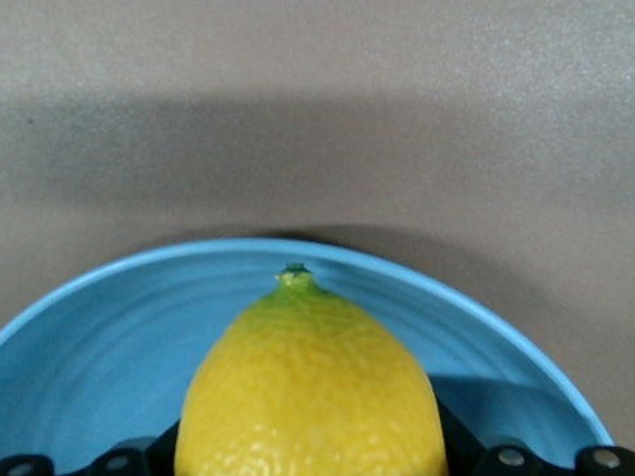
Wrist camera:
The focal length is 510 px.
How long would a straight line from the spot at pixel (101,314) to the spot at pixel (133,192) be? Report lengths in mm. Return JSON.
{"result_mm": 35}
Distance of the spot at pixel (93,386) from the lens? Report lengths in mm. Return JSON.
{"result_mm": 149}
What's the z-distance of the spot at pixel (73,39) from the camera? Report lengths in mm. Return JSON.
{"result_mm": 143}
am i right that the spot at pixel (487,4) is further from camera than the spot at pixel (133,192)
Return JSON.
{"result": false}
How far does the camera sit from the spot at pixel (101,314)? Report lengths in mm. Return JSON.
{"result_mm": 138}
